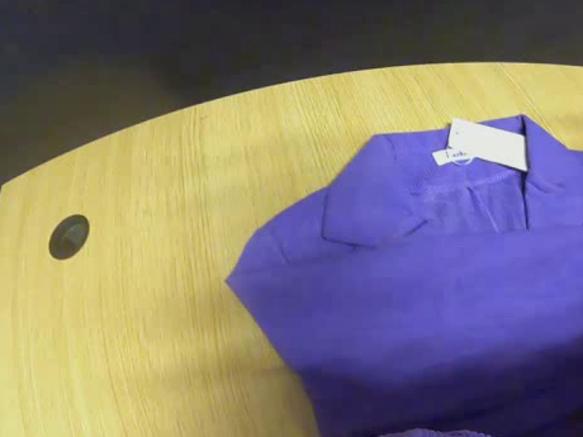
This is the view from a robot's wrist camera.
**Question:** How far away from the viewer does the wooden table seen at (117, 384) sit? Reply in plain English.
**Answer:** Looking through the camera, the wooden table seen at (117, 384) is about 31.1 cm away.

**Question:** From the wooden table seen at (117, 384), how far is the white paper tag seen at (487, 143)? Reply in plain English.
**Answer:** The 3D distance between the wooden table seen at (117, 384) and the white paper tag seen at (487, 143) comes to 44.3 cm.

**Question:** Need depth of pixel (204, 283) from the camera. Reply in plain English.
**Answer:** The z-distance from the camera to pixel (204, 283) is 35.2 cm.

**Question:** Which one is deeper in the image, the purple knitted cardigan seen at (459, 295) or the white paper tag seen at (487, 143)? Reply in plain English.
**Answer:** Between the white paper tag seen at (487, 143) and the purple knitted cardigan seen at (459, 295), the one lying at greater depth is the white paper tag.

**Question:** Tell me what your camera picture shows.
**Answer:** It shows a purple collared garment with a white tag lying on a light wooden table.

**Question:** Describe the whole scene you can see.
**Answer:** A purple garment with a collar lies on a light wood-grain tabletop, with a white tag and a small label at its neck. A dark round fitting is set into the table on the left. Beyond the curved edge of the table, the background is dark.

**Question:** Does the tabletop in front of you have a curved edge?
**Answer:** Yes, the far edge of the tabletop is curved.

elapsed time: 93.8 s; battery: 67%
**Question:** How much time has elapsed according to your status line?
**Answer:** 93.8 s

